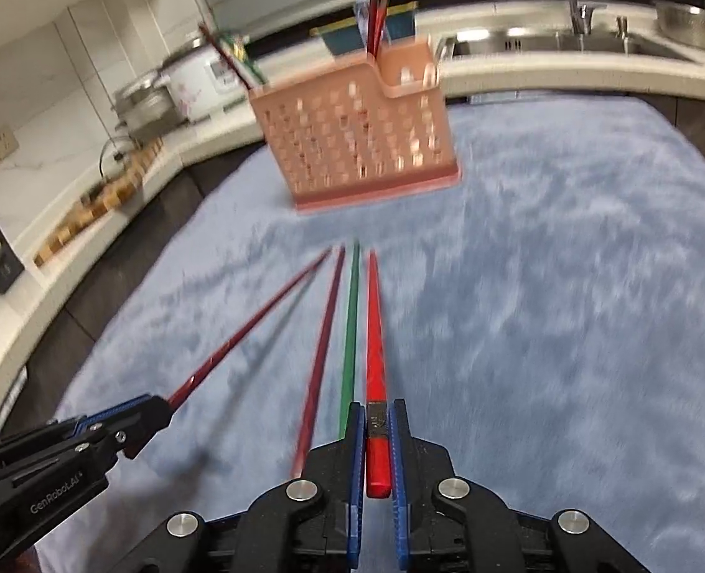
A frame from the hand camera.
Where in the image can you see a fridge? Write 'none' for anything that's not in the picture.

none

I want to know how far point (178, 143) is from point (442, 516). Use millimeters.

987 mm

distance from camera to the sink at (563, 42) in millimeters? Write 'none' for anything that's not in the picture.

777 mm

